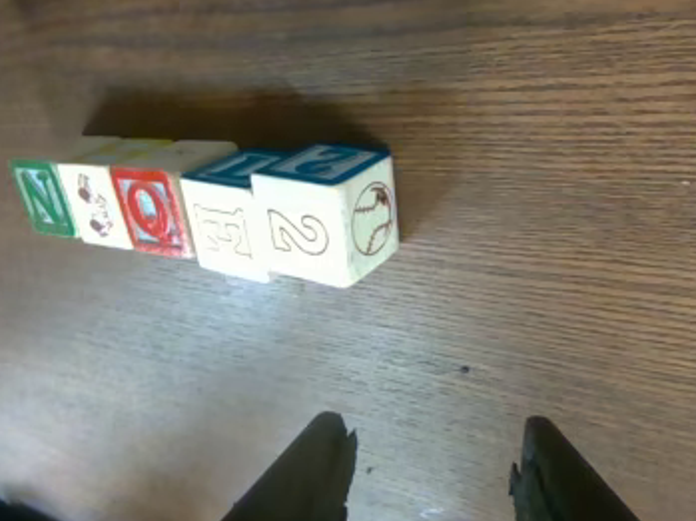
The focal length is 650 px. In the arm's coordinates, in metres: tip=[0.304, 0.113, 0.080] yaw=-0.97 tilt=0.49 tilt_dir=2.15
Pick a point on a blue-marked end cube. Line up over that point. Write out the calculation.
Blue-marked end cube: pixel (326, 162)
Where the gripper would land: (596, 222)
Error right in the picture ≈ -0.074 m
Error up in the picture ≈ 0.008 m
Picture right, in the arm's axes = (cos(yaw), sin(yaw)) = (cos(-0.97), sin(-0.97)) = (0.565, -0.825)
Picture up, in the arm's axes = (-sin(yaw), cos(yaw)) = (0.825, 0.565)
Move = error right × picture right + error up × picture up = -0.074 × (0.565, -0.825) + 0.008 × (0.825, 0.565) = (-0.035, 0.066) m
New position = tip + move = (0.304, 0.113) + (-0.035, 0.066) = (0.269, 0.179) m
Distance to move = √((-0.035)² + 0.066²) = 0.075 m
Lined up to begin with (within 0.02 m)? 0.075 ≥ 0.02, so no
